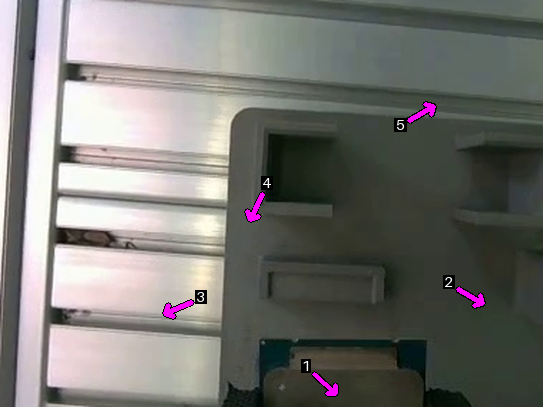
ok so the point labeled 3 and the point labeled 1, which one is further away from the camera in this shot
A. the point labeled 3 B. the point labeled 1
A
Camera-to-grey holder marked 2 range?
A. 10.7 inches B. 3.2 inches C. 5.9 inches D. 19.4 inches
A
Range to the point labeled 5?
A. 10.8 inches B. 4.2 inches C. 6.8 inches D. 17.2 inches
A
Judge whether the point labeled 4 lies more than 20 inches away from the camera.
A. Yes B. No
B
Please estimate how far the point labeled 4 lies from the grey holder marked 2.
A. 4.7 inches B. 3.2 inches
A
